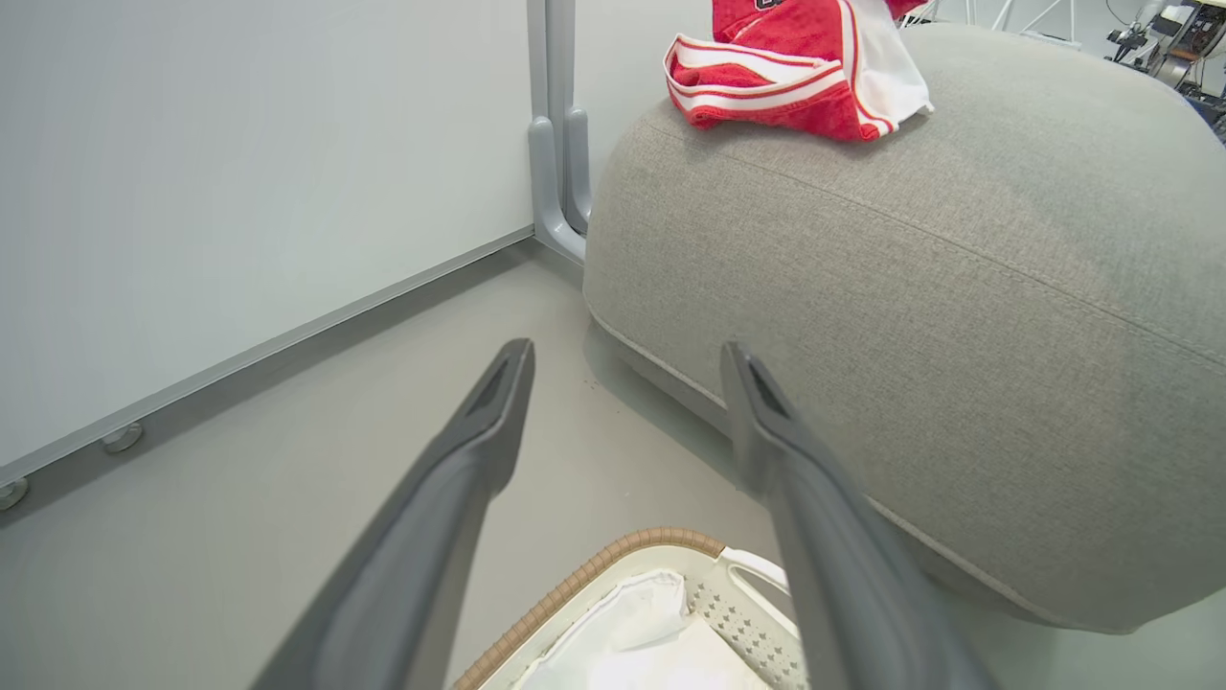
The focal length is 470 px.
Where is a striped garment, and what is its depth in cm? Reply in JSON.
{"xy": [794, 82], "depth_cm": 33.5}
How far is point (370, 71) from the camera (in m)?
0.473
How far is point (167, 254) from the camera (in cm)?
42.7
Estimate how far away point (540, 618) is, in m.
0.315
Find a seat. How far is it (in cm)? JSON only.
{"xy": [919, 288], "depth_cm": 30.3}
